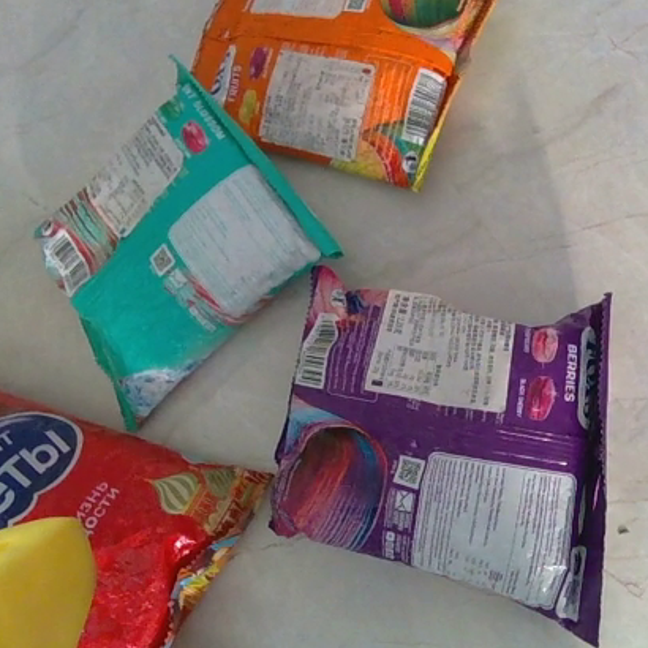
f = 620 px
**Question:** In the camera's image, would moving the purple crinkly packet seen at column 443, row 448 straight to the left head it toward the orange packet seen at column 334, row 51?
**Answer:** Yes.

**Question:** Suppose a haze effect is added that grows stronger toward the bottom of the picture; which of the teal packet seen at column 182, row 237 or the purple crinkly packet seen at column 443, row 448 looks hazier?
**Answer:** The purple crinkly packet.

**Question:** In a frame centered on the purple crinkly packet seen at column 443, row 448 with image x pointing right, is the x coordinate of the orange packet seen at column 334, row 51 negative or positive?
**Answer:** Negative.

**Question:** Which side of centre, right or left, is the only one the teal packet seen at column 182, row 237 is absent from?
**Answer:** Right.

